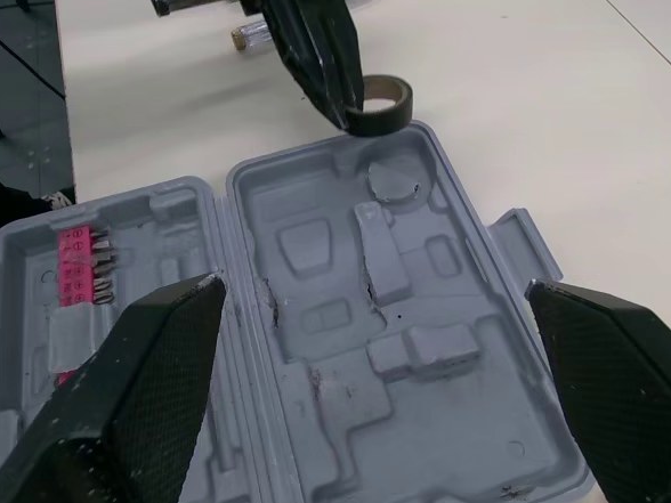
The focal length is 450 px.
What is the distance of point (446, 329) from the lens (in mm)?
202

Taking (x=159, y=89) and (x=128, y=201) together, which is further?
(x=159, y=89)

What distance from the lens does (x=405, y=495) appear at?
18.2cm

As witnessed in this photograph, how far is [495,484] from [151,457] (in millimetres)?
165

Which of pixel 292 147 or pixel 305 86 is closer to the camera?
pixel 305 86

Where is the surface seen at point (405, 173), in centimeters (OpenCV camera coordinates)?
(3.9, -4.3, 25.0)

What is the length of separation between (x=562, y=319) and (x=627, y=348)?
0.067ft

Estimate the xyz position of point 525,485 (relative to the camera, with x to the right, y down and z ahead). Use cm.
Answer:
(7.8, 9.6, 17.9)

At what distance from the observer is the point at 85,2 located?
368 mm

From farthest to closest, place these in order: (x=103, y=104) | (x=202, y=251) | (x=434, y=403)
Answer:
(x=103, y=104) → (x=202, y=251) → (x=434, y=403)

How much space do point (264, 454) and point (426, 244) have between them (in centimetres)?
12.5

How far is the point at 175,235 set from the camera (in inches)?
9.73

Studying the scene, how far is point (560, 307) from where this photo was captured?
87mm

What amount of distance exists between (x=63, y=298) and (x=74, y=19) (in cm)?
25.6

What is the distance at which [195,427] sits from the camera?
0.269 feet

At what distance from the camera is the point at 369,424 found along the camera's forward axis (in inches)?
7.69

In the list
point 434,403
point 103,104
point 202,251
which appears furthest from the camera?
point 103,104

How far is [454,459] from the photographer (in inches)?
7.43

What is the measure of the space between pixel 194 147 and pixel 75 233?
8.6 cm

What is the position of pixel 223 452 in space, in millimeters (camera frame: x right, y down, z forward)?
(-48, 86, 190)

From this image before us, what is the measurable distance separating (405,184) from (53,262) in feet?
0.649

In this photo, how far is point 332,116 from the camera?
202 millimetres

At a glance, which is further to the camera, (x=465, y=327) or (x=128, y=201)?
(x=128, y=201)
